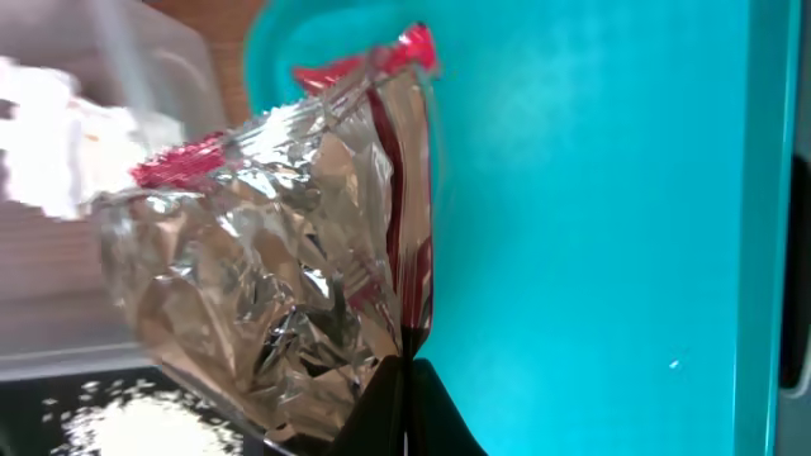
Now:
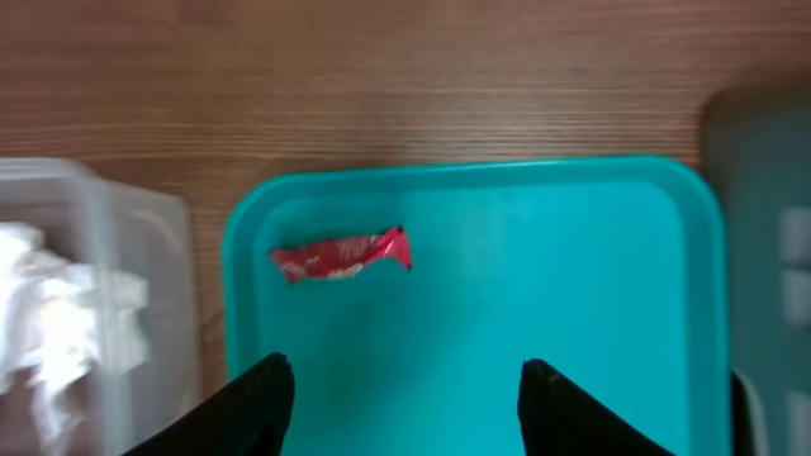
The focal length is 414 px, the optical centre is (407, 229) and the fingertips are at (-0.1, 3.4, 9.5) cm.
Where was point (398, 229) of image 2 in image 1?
[419, 26]
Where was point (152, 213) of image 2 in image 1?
[176, 54]
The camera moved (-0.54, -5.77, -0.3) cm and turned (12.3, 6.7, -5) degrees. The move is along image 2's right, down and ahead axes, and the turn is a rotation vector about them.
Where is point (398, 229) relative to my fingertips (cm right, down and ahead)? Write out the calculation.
Same point in image 1: (419, 26)
Lens distortion: small
Without the rotation = (419, 26) rotated by (-12.3, -6.7, 5) degrees = (384, 127)
Shift in y = 127 - 229 = -102 px
Pixels from centre = 127 - 229 = -102 px
Depth = (focal length * move down - pixels from centre * move ahead) / shift = (414 * (-5.77) - (-102) * (-0.3)) / (-102) = (-2388.78 - 30.6) / (-102) = -2419.38 / (-102) = 23.7 cm
Right of the camera = (x - centre x) * depth / focal length = (398 - 407) * 23.7 / 414 = -0.5 cm
Down from the camera = (y - centre y) * depth / focal length = (229 - 229) * 23.7 / 414 = 0.0 cm
From the fingertips = (right, down, depth) - fingertips = (-0.5, 0.0, 23.7) - (-0.1, 3.4, 9.5) = (-0.4, -3.4, 14.2) cm
Would closing now pinch that exact spot? no
